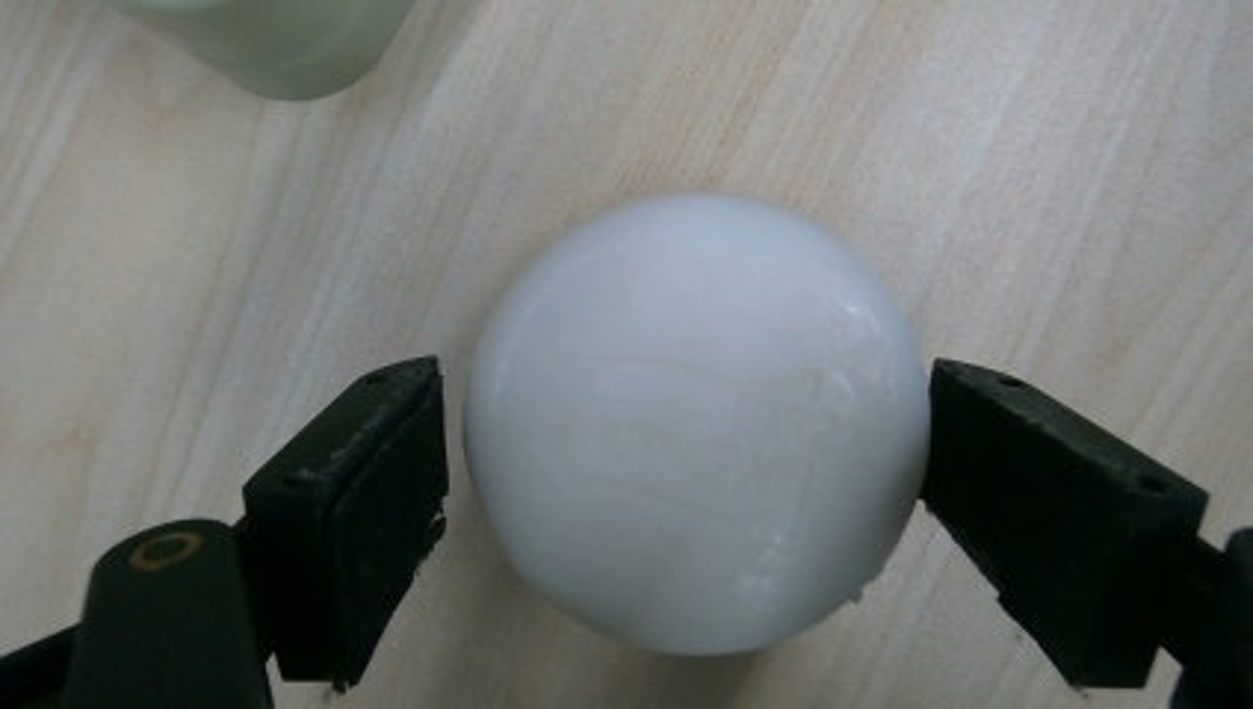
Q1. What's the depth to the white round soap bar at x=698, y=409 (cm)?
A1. Maybe 7.4 centimeters.

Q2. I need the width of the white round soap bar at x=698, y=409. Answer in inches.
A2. It measures about 2.2 inches.

